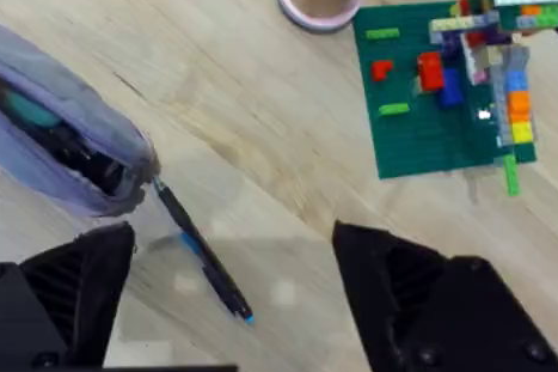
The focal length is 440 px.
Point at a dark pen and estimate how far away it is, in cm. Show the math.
Location: (214, 269)
Opposite edges: (153, 179), (249, 324)
Apparent size = sqrt((249 - 153)^2 + (324 - 179)^2) = 174 px
Actual size ≈ 14.4 cm
Distance from the camera = focal length * actual size / apparent size = 440 * 14.4 / 174 = 36.4 cm
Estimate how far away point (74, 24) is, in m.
0.366
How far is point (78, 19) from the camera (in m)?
0.367
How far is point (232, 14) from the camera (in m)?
0.389
